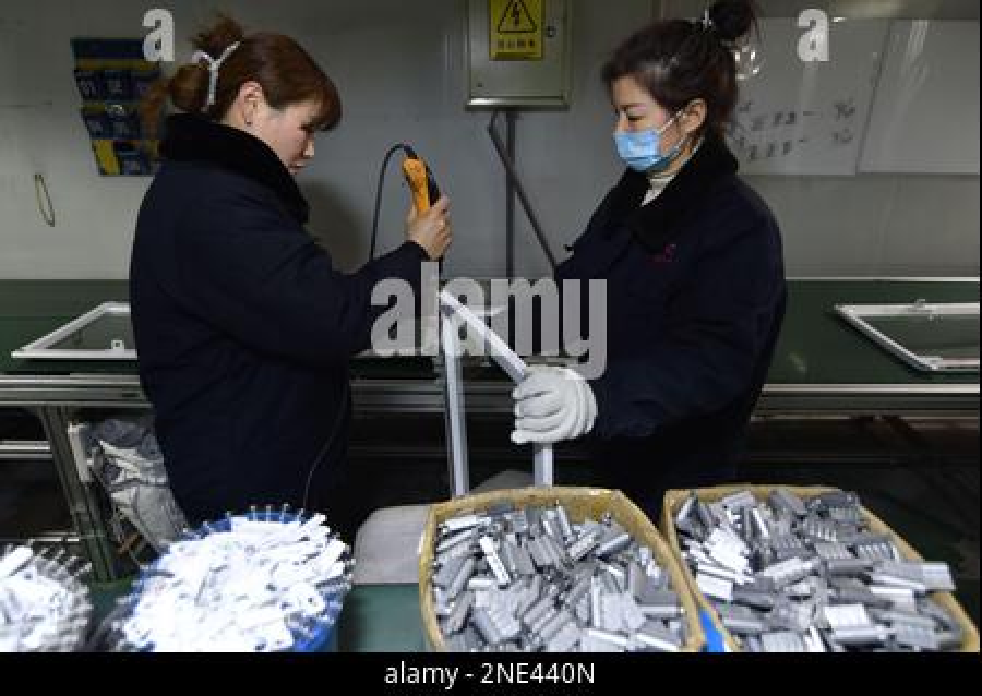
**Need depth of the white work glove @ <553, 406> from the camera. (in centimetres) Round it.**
roughly 131 centimetres

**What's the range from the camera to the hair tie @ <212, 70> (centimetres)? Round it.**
roughly 146 centimetres

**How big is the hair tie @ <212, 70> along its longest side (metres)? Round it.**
roughly 0.14 metres

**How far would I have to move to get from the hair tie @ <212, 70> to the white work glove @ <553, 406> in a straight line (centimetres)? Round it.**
roughly 92 centimetres

